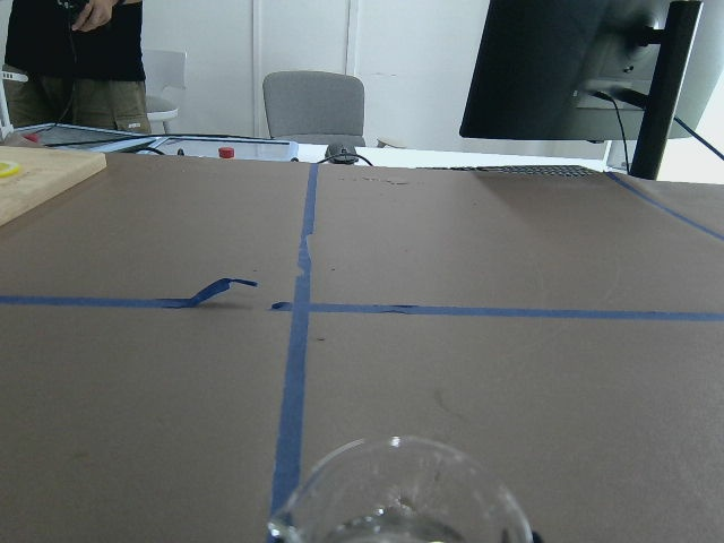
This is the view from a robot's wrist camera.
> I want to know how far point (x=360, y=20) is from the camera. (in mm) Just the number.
2354
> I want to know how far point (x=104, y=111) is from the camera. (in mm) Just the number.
1536
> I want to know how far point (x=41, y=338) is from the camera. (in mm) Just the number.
271
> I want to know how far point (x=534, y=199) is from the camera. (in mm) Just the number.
595
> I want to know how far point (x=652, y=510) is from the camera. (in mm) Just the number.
195
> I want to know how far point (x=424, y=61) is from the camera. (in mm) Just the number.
2456
